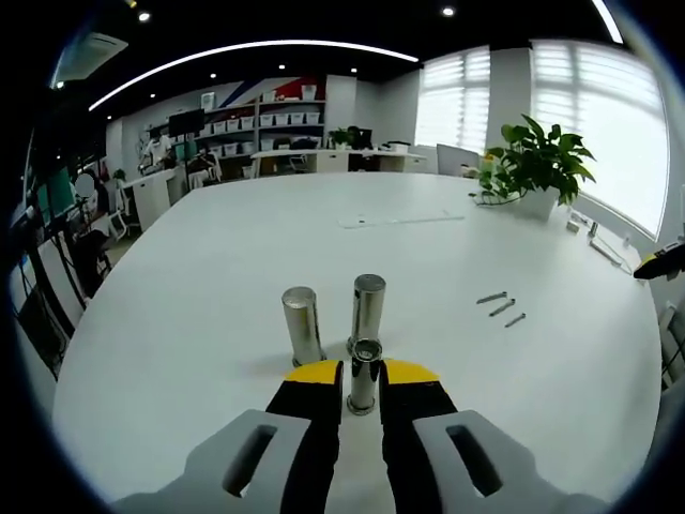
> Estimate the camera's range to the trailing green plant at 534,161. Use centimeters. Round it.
The depth is 51 centimeters.
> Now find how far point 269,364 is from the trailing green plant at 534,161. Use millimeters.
approx 840 millimeters
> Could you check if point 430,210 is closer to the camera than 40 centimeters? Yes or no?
No.
